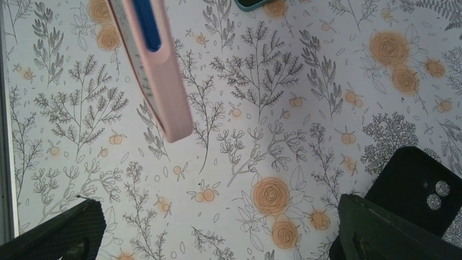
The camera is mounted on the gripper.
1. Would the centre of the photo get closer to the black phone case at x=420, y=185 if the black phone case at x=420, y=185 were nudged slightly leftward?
Yes.
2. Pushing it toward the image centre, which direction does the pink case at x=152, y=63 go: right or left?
Right.
